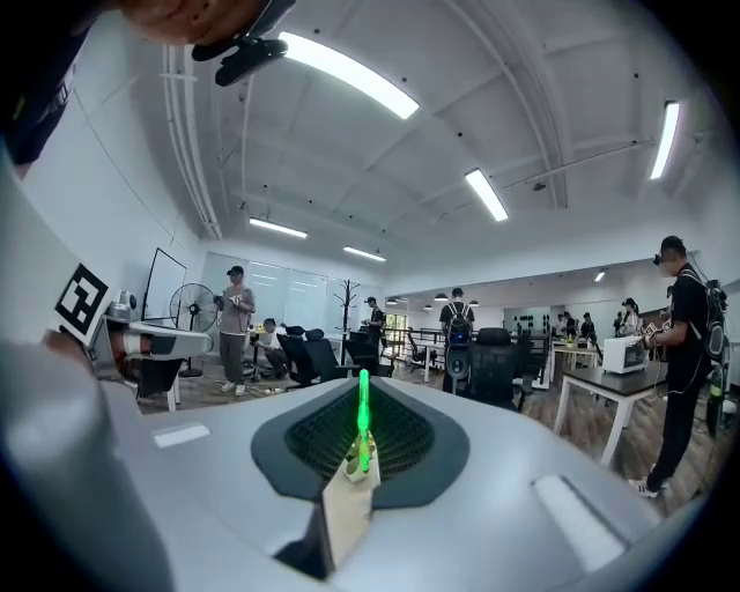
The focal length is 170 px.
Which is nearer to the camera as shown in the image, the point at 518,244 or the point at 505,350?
the point at 505,350

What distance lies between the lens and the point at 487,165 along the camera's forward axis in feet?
7.06

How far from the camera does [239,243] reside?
145.18 inches

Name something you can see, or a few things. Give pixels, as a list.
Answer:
- green star stick (362, 422)

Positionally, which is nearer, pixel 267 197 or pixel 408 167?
pixel 408 167

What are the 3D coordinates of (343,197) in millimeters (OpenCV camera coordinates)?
(-556, -2078, 3483)

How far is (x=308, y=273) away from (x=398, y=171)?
3351mm

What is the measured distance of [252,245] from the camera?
386.7 cm

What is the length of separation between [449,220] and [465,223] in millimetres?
460

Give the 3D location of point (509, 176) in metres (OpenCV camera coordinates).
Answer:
(2.368, -1.983, 2.157)

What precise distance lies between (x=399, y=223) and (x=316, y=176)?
236.7cm

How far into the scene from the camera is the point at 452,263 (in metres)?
4.26

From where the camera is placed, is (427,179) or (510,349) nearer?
(510,349)

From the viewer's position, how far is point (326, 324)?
478.5cm

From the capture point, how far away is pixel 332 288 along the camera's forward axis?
5.01 metres

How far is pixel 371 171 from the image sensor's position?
275.7 centimetres

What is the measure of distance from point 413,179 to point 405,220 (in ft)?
4.46

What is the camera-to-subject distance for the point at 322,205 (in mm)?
3776
